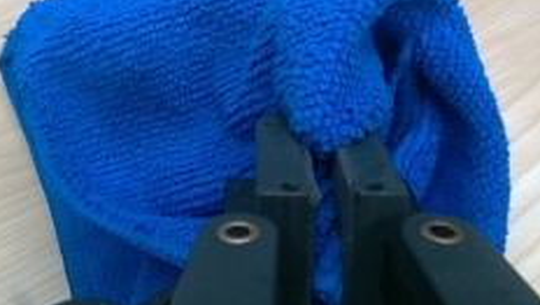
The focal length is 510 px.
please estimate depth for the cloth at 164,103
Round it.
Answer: 5 inches
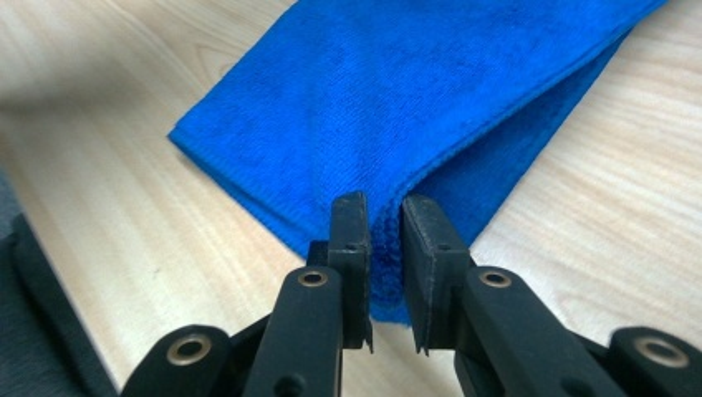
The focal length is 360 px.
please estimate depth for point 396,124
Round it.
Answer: 6 inches
